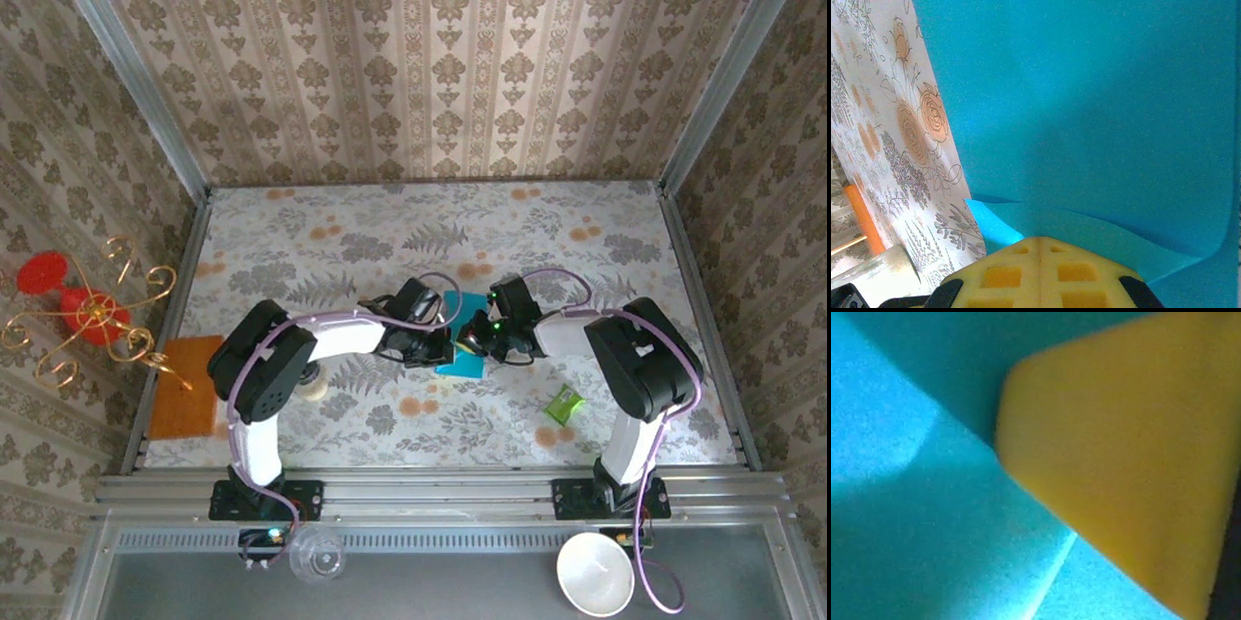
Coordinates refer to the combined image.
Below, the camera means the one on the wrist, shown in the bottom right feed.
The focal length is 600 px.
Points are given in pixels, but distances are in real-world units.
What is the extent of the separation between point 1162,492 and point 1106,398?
0.044 feet

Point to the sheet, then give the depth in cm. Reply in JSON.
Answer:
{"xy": [860, 532], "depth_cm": 7.8}

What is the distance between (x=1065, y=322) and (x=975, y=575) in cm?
4.2

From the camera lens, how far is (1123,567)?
0.068 meters

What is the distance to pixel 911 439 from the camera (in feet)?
0.264

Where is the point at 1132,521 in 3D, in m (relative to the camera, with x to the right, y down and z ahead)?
(0.011, 0.006, 0.067)

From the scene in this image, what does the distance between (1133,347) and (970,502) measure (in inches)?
1.37

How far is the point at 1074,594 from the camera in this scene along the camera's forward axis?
0.353 ft

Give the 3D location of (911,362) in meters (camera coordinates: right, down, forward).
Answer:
(-0.017, -0.013, 0.078)

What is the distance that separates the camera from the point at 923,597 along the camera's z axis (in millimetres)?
87

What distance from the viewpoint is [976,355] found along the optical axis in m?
0.084

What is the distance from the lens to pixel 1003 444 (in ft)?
0.282

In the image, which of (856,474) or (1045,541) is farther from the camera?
(1045,541)

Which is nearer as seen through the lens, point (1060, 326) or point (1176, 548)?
point (1176, 548)

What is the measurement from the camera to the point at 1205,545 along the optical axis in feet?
0.202

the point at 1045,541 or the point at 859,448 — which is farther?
the point at 1045,541

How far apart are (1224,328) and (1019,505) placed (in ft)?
0.148

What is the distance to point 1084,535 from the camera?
7.2 centimetres
